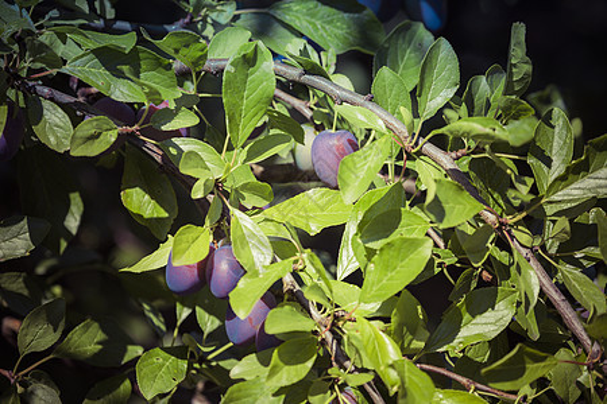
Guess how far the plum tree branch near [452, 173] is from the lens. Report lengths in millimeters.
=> 475 millimeters
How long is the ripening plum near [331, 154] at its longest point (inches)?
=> 1.5 inches
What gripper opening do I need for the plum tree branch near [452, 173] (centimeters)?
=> 0.8 centimeters
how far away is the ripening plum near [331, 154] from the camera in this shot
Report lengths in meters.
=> 0.561 meters
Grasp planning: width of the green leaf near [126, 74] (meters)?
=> 0.035 meters
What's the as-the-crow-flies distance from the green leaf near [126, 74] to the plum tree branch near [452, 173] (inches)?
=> 8.5 inches
